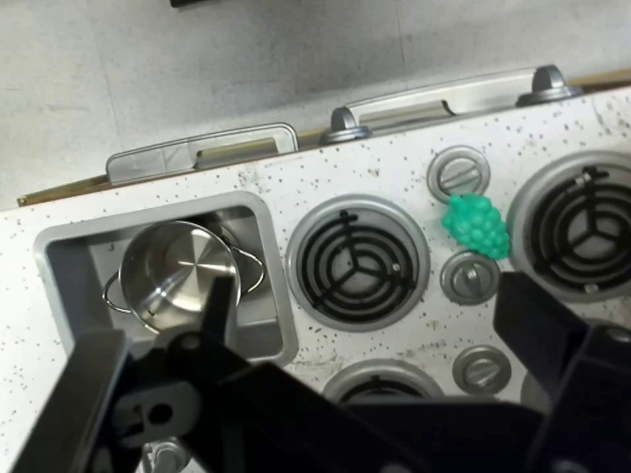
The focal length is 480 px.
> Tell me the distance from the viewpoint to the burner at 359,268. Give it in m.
0.451
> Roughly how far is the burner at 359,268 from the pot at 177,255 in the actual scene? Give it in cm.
18.9
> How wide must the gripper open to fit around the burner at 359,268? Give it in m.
0.129
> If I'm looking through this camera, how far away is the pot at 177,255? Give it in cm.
50.3
